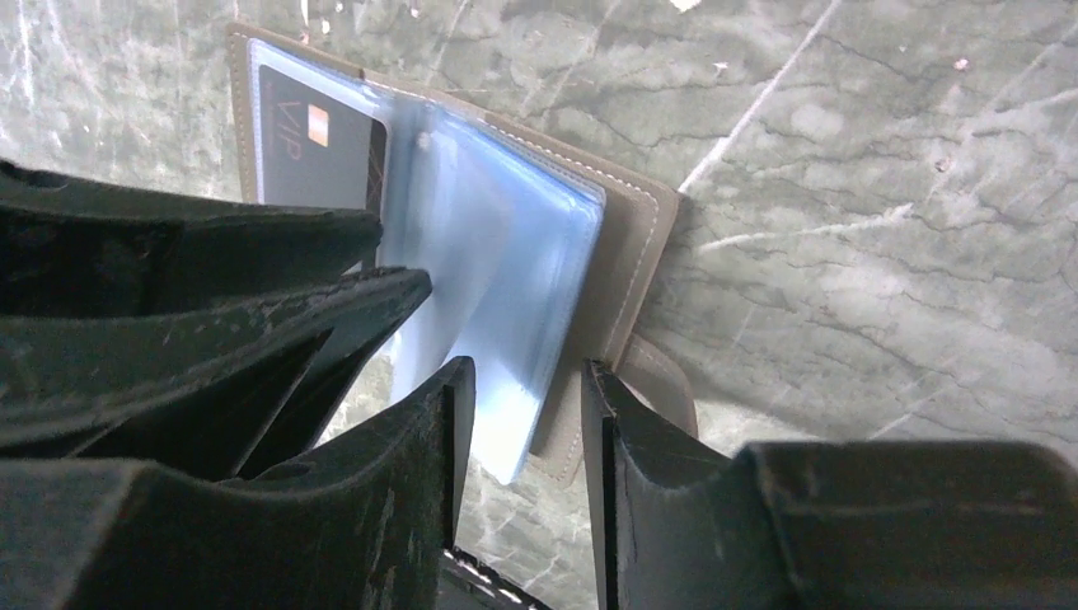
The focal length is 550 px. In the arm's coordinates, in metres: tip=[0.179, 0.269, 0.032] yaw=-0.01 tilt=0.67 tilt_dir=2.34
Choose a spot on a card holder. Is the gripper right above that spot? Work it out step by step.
Card holder: at (429, 113)
Spot straight below the gripper: (552, 350)
Error right in the image: about -0.044 m
Error up in the image: about 0.064 m
Image right, in the arm's axes = (cos(yaw), sin(yaw)) = (cos(-0.01), sin(-0.01)) = (1.000, -0.010)
Image up, in the arm's axes = (-sin(yaw), cos(yaw)) = (0.010, 1.000)
Move = error right * image right + error up * image up = -0.044 * (1.000, -0.010) + 0.064 * (0.010, 1.000) = (-0.043, 0.064) m
Target = tip + move = (0.179, 0.269) + (-0.043, 0.064) = (0.136, 0.333) m
Length of the move = sqrt((-0.043)^2 + 0.064^2) = 0.077 m
Lined up (within 0.02 m)? 0.077 >= 0.02, so no
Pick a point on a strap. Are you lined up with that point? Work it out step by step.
Strap: at (656, 380)
Spot straight below the gripper: (552, 350)
Error right in the image: about 0.028 m
Error up in the image: about -0.008 m
Image right, in the arm's axes = (cos(yaw), sin(yaw)) = (cos(-0.01), sin(-0.01)) = (1.000, -0.010)
Image up, in the arm's axes = (-sin(yaw), cos(yaw)) = (0.010, 1.000)
Move = error right * image right + error up * image up = 0.028 * (1.000, -0.010) + (-0.008) * (0.010, 1.000) = (0.028, -0.008) m
Target = tip + move = (0.179, 0.269) + (0.028, -0.008) = (0.207, 0.261) m
Length of the move = sqrt(0.028^2 + (-0.008)^2) = 0.029 m
Lined up (within 0.02 m)? 0.029 >= 0.02, so no
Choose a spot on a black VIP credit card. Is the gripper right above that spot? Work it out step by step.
Black VIP credit card: at (323, 140)
Spot straight below the gripper: (552, 350)
Error right in the image: about -0.084 m
Error up in the image: about 0.055 m
Image right, in the arm's axes = (cos(yaw), sin(yaw)) = (cos(-0.01), sin(-0.01)) = (1.000, -0.010)
Image up, in the arm's axes = (-sin(yaw), cos(yaw)) = (0.010, 1.000)
Move = error right * image right + error up * image up = -0.084 * (1.000, -0.010) + 0.055 * (0.010, 1.000) = (-0.083, 0.056) m
Target = tip + move = (0.179, 0.269) + (-0.083, 0.056) = (0.096, 0.325) m
Length of the move = sqrt((-0.083)^2 + 0.056^2) = 0.100 m
Lined up (within 0.02 m)? 0.100 >= 0.02, so no
